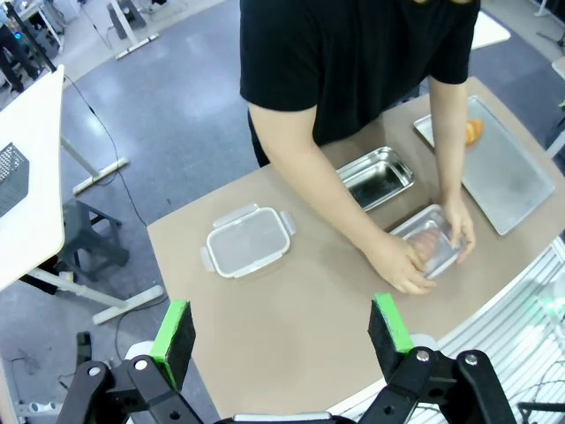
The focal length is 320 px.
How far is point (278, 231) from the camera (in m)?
0.76
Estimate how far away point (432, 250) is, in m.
0.68
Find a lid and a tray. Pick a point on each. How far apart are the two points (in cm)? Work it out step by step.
Lid: at (250, 238), depth ≈ 76.1 cm
Tray: at (505, 181), depth ≈ 75.6 cm
Difference in the image plane ≈ 72.9 cm
Depth difference = 76.1 - 75.6 = 0.5 cm
Straight-line distance = sqrt(difference in the image plane^2 + depth difference^2) = sqrt(72.9^2 + 0.5^2) = 72.9 cm
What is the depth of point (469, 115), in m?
0.86
